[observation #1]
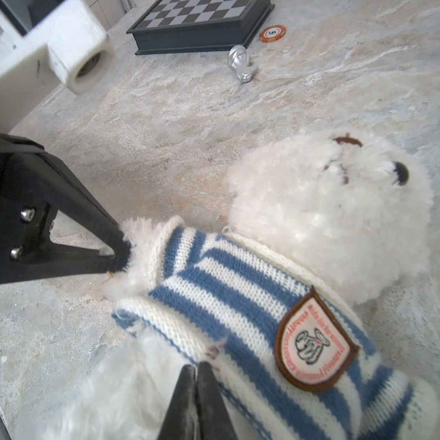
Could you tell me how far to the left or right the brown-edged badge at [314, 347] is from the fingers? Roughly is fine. Around 5 cm right.
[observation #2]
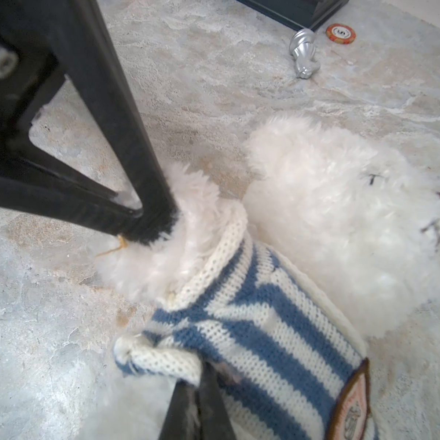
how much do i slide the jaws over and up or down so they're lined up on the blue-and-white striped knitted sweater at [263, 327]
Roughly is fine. Move the gripper 3 cm right and 2 cm up.
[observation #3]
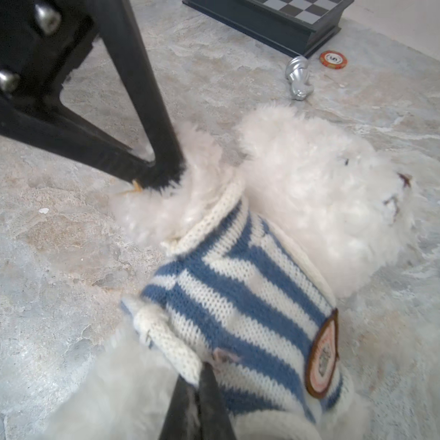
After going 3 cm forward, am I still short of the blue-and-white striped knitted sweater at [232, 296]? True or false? False
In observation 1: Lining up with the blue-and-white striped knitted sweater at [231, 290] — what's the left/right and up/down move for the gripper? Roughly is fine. 2 cm right and 1 cm up in the tool frame.
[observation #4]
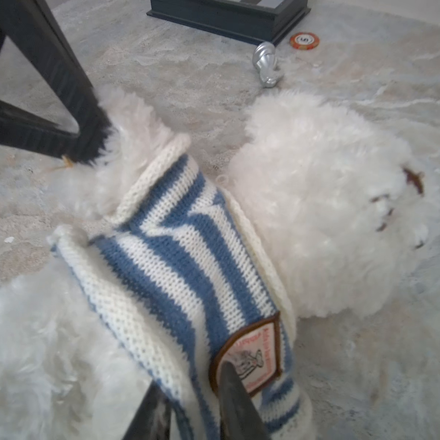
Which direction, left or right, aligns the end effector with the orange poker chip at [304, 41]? right
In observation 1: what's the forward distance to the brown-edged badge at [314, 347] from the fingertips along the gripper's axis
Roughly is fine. 1 cm or so.
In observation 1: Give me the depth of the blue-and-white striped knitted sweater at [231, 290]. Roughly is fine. Depth: 12 cm.
